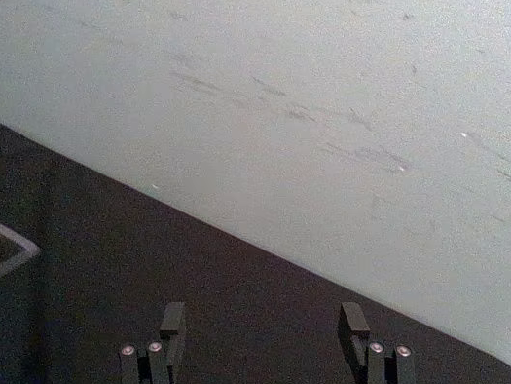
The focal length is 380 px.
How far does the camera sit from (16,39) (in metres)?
0.486

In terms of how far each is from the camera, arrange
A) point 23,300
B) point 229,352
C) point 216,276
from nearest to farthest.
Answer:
point 23,300 → point 229,352 → point 216,276

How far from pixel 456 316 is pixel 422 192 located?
0.493 feet

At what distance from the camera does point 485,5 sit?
0.320m

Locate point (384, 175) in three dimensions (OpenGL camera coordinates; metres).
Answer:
(0.132, 0.017, -0.396)

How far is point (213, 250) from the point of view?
0.432m

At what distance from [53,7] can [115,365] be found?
416 millimetres

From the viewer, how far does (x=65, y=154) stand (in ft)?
1.728

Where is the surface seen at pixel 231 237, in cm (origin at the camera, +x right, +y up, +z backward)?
(-2.8, -5.5, -46.5)

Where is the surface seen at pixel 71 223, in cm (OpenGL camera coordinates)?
(-19.5, -3.3, -40.0)

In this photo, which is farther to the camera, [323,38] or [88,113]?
[88,113]

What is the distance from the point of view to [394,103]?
36.9cm

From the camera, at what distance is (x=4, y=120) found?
542 mm

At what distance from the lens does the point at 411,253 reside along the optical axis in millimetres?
416

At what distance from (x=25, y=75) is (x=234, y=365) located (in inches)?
18.04

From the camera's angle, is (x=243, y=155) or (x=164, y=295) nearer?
(x=164, y=295)

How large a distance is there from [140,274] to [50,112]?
289 millimetres

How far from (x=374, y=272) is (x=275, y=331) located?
0.487 feet

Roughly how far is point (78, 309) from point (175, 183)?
20.9 cm

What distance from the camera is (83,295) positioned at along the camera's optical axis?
0.325 meters

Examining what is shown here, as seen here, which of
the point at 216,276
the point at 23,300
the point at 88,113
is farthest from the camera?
the point at 88,113

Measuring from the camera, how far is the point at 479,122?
1.151ft
